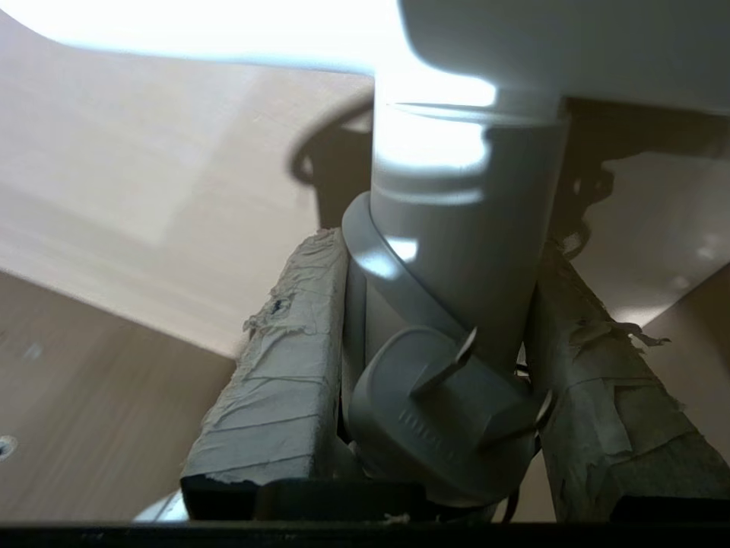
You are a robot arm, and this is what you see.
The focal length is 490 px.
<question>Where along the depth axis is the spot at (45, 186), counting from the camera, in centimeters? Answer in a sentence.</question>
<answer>The distance from the camera to the spot at (45, 186) is 17.5 cm.</answer>
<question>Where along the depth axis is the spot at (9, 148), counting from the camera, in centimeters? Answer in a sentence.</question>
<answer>Relative to the camera, the spot at (9, 148) sits at a depth of 16.6 cm.</answer>
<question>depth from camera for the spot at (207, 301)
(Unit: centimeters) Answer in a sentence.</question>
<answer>Measured from the camera, the spot at (207, 301) is 20.6 cm away.</answer>
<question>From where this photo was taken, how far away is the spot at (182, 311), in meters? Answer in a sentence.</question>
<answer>The estimated depth of the spot at (182, 311) from the camera is 0.212 m.</answer>
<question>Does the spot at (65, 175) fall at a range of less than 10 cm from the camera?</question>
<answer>no</answer>
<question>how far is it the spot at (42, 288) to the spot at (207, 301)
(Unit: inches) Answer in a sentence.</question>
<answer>In the real scene, the spot at (42, 288) and the spot at (207, 301) are separated by 2.9 in, point to point.</answer>
